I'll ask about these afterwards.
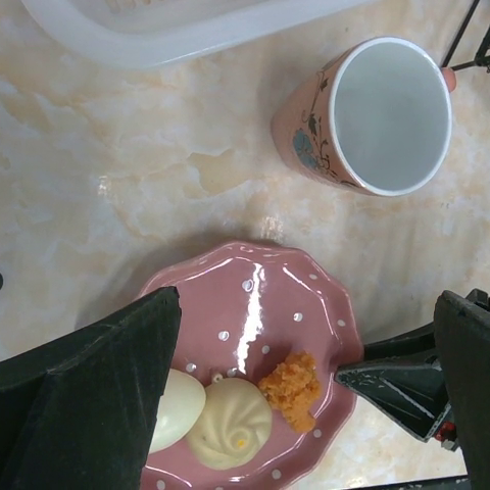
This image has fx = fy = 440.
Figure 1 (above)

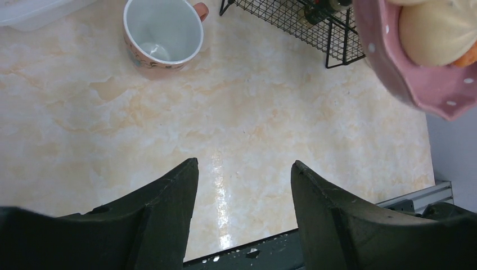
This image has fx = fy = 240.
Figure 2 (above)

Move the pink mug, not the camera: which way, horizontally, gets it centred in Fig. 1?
left
